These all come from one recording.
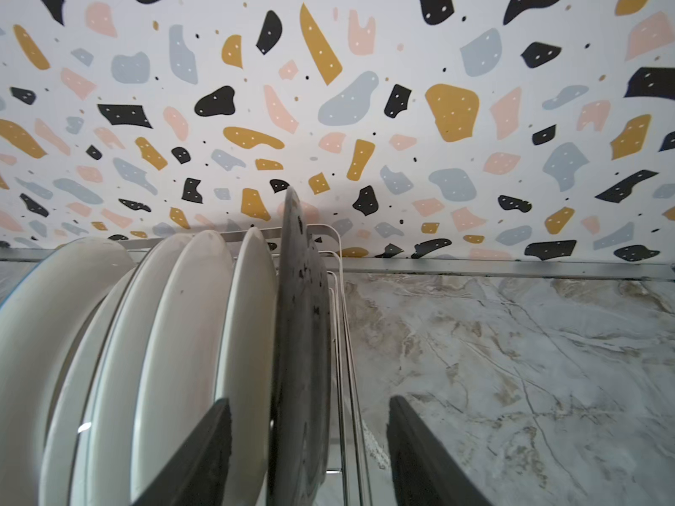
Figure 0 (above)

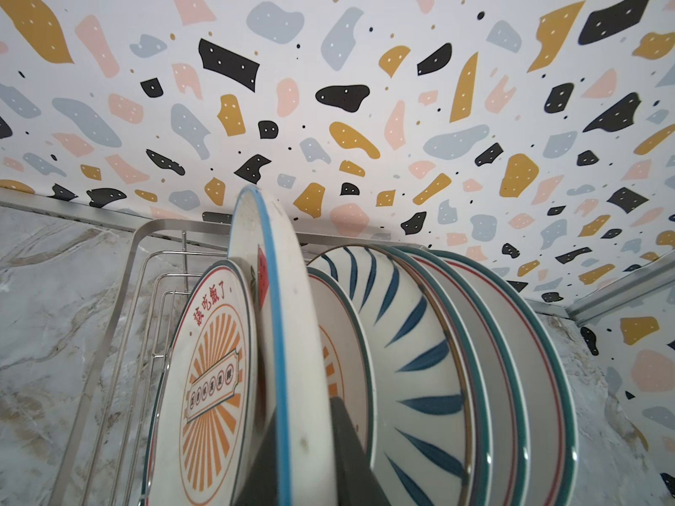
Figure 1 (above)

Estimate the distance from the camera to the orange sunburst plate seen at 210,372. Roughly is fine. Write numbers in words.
Eighteen centimetres
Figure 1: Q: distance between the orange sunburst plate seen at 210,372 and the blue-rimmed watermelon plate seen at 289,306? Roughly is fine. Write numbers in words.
Fourteen centimetres
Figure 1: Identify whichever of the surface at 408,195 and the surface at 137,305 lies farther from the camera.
The surface at 408,195
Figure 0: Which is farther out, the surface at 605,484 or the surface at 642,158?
The surface at 642,158
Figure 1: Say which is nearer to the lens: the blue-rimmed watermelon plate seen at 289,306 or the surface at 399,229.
The blue-rimmed watermelon plate seen at 289,306
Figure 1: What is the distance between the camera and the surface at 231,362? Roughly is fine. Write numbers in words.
Fifteen centimetres
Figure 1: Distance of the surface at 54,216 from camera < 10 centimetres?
Nope
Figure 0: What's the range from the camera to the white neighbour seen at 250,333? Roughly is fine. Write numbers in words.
Fourteen centimetres
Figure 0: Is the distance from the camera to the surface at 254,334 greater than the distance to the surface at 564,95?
Nope
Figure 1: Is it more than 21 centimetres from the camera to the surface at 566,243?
Yep
